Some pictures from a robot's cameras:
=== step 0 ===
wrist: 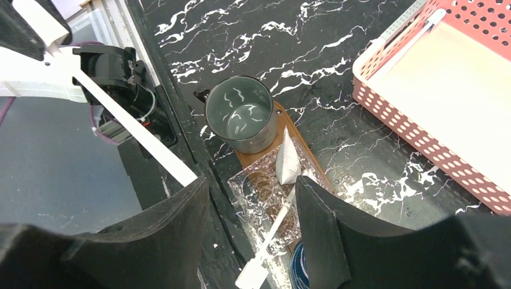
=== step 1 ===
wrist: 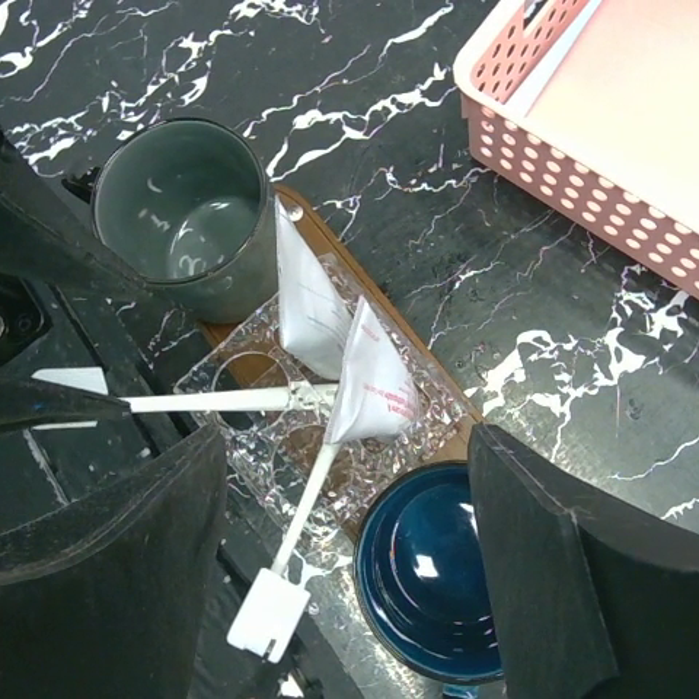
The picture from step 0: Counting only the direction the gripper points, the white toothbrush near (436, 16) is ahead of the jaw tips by 32 cm.
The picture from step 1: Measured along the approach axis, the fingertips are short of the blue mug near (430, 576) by 3 cm.
